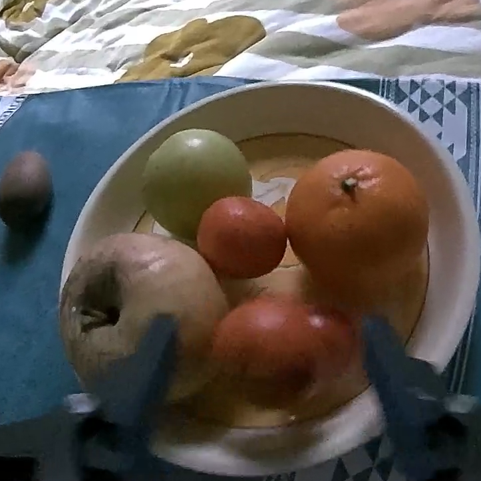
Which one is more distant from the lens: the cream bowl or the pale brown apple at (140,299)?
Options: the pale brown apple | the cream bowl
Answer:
the cream bowl
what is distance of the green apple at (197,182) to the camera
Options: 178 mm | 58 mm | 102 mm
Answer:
178 mm
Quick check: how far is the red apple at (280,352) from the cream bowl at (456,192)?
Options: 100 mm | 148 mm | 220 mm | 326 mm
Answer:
100 mm
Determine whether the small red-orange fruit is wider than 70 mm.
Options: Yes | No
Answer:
No
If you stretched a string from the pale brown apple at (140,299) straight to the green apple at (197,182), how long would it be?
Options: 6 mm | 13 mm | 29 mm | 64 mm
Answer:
64 mm
